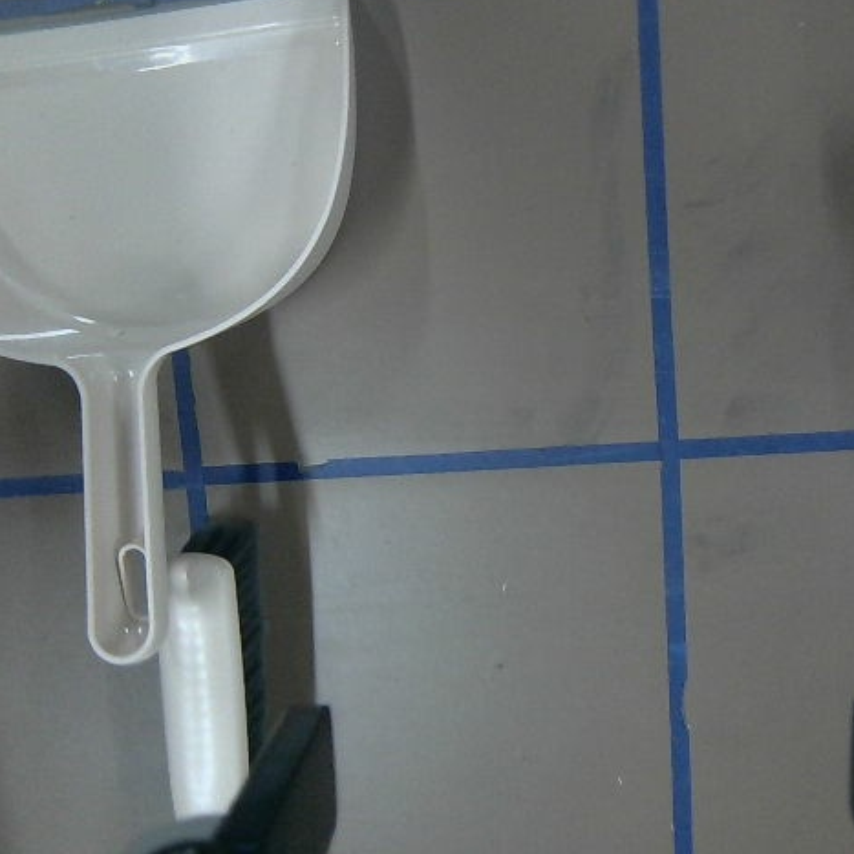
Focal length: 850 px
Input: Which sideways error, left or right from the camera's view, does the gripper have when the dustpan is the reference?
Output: right
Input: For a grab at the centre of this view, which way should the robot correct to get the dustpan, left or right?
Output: left
